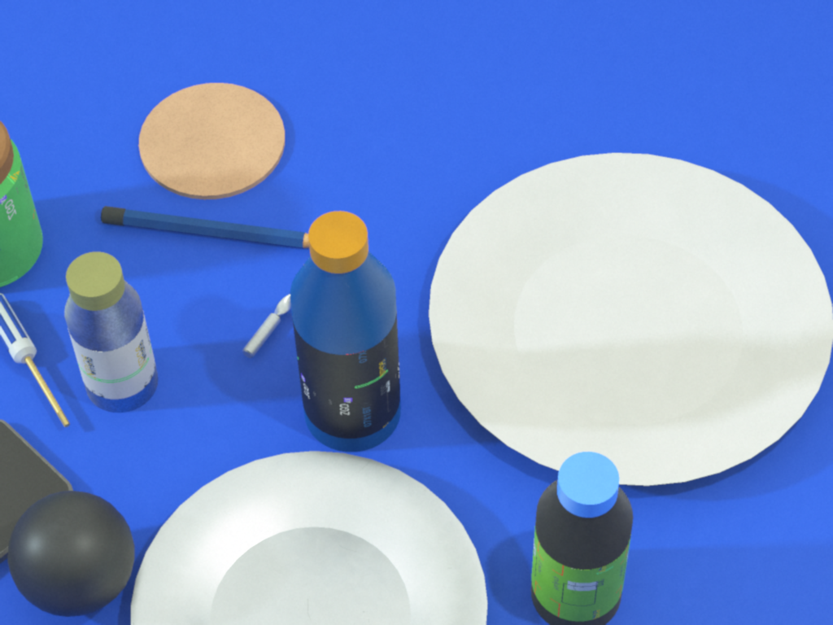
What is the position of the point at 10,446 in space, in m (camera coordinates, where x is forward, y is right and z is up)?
(1.116, -0.230, -0.076)

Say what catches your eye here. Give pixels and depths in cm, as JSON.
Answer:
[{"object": "bottle", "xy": [346, 337], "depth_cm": 102.3}, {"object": "ball", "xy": [71, 553], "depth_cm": 101.5}]

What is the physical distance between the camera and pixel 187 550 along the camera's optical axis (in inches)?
42.18

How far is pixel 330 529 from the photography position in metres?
1.087

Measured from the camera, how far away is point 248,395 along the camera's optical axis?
1142 mm

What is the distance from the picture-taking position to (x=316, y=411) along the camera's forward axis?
1095 mm

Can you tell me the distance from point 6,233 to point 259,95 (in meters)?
0.205

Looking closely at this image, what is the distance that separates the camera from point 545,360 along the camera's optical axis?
1147 mm

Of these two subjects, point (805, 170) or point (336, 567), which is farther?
point (805, 170)

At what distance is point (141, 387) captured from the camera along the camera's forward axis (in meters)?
1.126

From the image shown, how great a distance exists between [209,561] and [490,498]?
16.0 centimetres

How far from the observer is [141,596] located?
1052mm

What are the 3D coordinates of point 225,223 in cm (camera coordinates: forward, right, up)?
(120.1, -11.6, 5.4)

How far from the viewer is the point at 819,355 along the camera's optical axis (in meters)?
1.127

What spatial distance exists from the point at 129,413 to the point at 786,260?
397 millimetres

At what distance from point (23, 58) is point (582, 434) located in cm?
46.2

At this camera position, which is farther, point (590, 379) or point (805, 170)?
point (805, 170)

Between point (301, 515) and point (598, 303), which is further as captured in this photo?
point (598, 303)
